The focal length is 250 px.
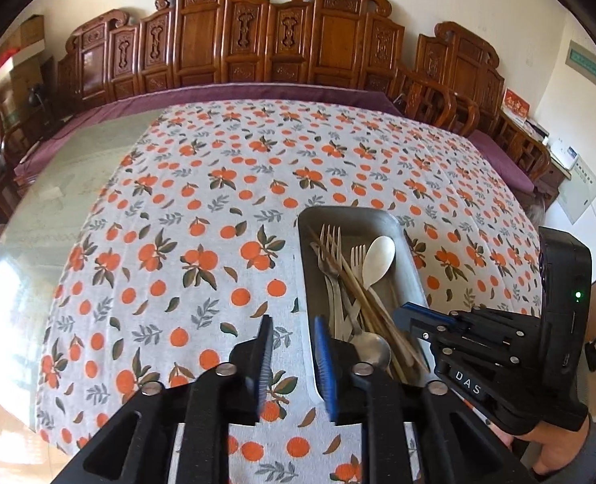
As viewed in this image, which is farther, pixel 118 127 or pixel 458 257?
pixel 118 127

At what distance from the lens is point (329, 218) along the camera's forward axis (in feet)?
0.949

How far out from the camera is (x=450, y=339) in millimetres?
136

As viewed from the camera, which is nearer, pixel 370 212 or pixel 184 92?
pixel 370 212

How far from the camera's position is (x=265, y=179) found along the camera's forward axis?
380 mm

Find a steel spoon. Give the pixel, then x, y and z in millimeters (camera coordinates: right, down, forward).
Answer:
(372, 349), at (72, 102, 214)

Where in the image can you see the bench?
(60, 143)

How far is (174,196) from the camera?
34.2 cm

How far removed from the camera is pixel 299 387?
0.205 meters

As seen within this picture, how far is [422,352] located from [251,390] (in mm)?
205

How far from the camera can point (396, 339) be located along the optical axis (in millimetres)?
228

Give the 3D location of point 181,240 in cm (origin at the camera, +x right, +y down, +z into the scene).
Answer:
(-15.0, -0.4, 29.4)

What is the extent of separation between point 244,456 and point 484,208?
1.961ft

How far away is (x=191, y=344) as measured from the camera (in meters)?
0.217

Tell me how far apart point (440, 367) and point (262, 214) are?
10.88 inches

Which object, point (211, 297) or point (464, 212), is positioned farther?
point (464, 212)

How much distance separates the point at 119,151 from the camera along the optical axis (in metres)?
0.422

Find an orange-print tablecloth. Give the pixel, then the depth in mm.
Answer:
[223,213], 329 mm

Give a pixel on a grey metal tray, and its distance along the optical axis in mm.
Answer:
(410, 265), 244 mm

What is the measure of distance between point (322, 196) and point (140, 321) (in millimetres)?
299

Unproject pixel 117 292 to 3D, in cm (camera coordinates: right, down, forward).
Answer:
(-21.9, 5.7, 23.8)
